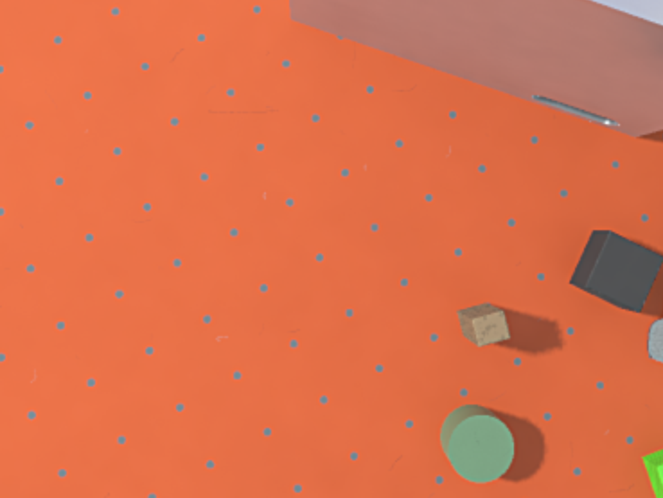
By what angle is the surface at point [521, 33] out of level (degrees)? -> 90 deg
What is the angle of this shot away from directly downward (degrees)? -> 2 deg
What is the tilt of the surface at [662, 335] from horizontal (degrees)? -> 1 deg
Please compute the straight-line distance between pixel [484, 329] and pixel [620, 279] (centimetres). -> 8.4 cm
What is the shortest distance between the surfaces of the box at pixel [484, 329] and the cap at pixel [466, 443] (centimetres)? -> 3.8 cm
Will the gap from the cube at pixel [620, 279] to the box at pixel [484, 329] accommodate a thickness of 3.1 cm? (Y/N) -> Y
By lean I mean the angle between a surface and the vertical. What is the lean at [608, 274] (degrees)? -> 90 deg
